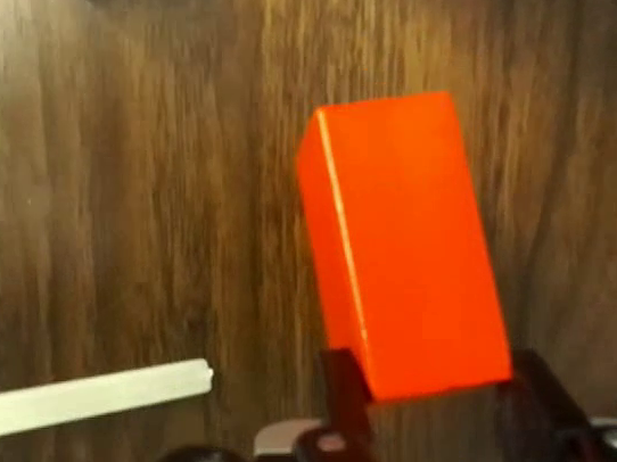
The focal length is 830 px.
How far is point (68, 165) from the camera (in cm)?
20.7
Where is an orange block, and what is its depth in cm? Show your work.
Pixel: (395, 229)
Edges: (374, 101), (427, 394)
Span in the image = √((427 - 374)² + (394 - 101)²) = 298 px
Actual span ≈ 5.8 cm
Distance = focal length × actual span / span in the image = 830 × 5.8 / 298 = 16.2 cm
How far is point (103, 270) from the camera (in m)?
0.212
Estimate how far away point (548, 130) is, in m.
0.223
